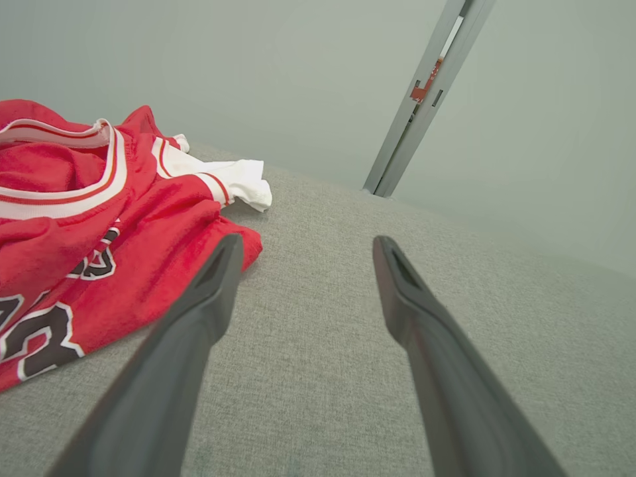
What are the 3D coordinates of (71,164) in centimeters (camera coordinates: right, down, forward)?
(-18.8, -5.6, 22.9)

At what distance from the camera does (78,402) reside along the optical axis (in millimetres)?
160

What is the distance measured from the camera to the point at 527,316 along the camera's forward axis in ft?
1.105

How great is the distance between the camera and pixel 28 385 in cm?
15.7

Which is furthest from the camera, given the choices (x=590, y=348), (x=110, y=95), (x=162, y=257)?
(x=110, y=95)

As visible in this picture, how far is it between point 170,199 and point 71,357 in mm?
127

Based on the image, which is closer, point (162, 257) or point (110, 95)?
point (162, 257)

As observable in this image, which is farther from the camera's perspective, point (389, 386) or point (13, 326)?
point (389, 386)

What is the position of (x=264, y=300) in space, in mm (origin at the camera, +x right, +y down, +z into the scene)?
(-41, 47, 244)

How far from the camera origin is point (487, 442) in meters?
0.056

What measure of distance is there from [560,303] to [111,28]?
0.873 metres

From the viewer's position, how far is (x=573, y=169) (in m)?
0.760

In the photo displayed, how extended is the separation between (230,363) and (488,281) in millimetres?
293

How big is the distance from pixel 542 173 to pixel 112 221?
874mm

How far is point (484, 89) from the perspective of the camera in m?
0.660

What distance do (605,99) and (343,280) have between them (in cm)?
75.7

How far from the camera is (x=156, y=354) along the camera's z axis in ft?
0.207

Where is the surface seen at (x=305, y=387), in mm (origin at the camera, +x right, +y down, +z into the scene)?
(-8, 94, 205)

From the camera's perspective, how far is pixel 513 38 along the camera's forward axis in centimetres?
60.4

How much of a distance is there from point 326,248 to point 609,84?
0.742 meters

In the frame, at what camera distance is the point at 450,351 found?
0.231ft

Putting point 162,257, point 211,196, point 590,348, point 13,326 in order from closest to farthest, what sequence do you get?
point 13,326
point 162,257
point 211,196
point 590,348
